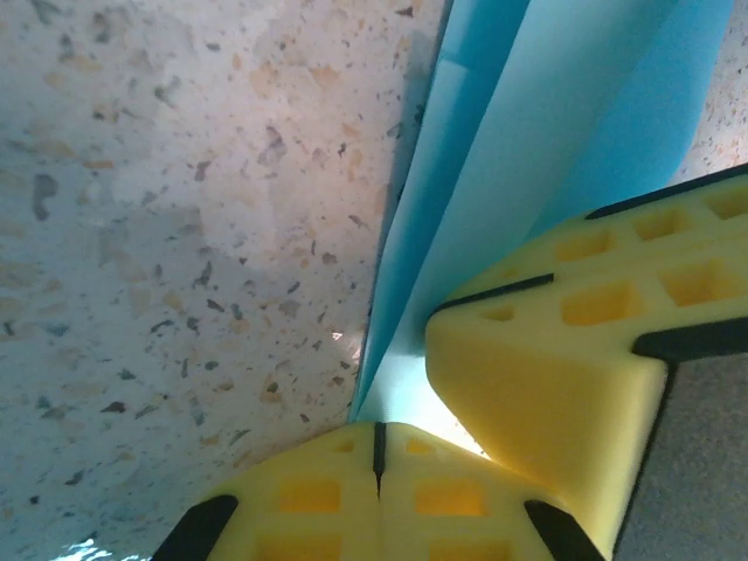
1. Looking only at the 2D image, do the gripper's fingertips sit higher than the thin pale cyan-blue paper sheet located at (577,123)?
No.
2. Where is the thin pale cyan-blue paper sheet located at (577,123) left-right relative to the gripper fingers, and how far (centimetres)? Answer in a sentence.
Measured sideways from the fingers, the position of the thin pale cyan-blue paper sheet located at (577,123) is 3.9cm right.
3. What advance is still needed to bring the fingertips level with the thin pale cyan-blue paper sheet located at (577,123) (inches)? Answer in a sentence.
To be level with the thin pale cyan-blue paper sheet located at (577,123), the gripper must still advance 1.1in.
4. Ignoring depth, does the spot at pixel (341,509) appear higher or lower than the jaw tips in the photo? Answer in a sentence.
The spot at pixel (341,509) is lower in the photo.
